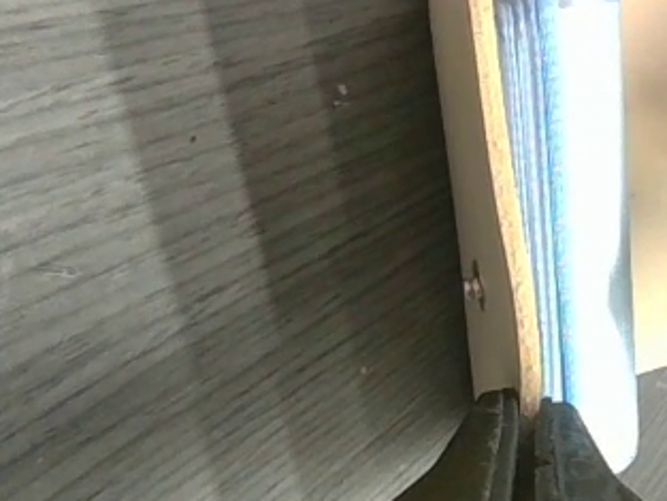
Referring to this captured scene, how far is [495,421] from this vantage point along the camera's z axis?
12.4 centimetres

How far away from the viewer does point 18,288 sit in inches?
5.04

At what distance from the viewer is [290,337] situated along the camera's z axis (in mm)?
165

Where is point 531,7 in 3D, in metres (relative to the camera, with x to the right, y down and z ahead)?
(0.030, -0.037, 0.140)

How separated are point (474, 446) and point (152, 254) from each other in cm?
5.7

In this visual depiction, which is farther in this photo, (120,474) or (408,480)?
(408,480)

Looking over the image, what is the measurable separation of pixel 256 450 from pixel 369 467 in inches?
1.24

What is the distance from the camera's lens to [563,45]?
5.59 inches

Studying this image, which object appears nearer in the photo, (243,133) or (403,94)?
(243,133)

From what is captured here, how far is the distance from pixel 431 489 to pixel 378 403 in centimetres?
8.5

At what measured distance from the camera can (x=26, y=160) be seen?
5.05 inches

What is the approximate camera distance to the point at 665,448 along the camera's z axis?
0.305 m

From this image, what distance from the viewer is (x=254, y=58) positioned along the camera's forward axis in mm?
155

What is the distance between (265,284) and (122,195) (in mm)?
31

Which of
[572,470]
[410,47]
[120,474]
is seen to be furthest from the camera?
[410,47]

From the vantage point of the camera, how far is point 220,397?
0.154m

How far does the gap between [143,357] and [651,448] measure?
8.15 inches

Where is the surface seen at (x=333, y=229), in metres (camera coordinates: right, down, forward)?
(0.001, -0.004, 0.171)

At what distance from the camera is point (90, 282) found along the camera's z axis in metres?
0.136

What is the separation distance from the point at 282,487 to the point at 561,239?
6.6 centimetres

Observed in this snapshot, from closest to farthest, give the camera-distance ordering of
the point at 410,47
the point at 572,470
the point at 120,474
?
the point at 572,470 → the point at 120,474 → the point at 410,47

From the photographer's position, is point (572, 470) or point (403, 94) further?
point (403, 94)

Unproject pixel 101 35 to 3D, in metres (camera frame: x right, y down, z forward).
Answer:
(-0.030, -0.029, 0.135)
